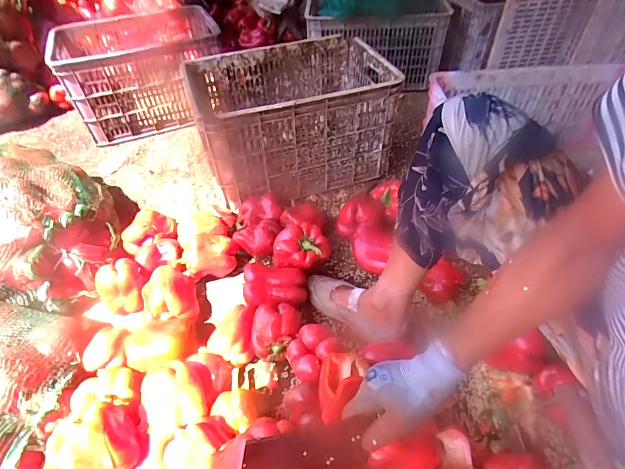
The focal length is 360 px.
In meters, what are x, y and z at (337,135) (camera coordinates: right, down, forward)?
(0.064, -0.260, 0.956)

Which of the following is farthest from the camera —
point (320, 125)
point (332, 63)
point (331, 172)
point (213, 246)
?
point (332, 63)

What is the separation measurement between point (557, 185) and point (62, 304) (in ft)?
2.959

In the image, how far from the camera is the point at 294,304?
0.748m

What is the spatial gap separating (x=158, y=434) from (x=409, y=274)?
0.457m

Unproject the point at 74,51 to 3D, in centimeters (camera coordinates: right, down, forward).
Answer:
(-89.3, -68.6, 136.5)

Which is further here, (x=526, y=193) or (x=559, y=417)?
(x=559, y=417)

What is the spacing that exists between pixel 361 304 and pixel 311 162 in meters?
0.456

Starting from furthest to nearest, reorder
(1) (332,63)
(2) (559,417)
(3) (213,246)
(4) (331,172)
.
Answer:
(1) (332,63) → (4) (331,172) → (3) (213,246) → (2) (559,417)

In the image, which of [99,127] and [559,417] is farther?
[99,127]

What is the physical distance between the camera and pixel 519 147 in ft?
1.460

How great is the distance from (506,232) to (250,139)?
0.602 m

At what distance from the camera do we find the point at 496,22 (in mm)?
1275

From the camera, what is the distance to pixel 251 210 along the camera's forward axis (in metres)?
0.911

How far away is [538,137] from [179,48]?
3.337 ft

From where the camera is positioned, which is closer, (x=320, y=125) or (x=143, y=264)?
(x=143, y=264)

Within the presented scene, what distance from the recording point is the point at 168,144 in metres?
1.300

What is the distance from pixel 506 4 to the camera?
1167mm

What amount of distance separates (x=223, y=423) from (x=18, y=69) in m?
1.593

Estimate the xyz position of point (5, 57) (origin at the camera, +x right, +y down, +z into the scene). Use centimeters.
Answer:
(-112.7, -65.1, 134.0)

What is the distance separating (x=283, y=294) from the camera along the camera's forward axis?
73.8 centimetres

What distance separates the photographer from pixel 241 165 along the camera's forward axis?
92.2 centimetres

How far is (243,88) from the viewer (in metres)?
1.125
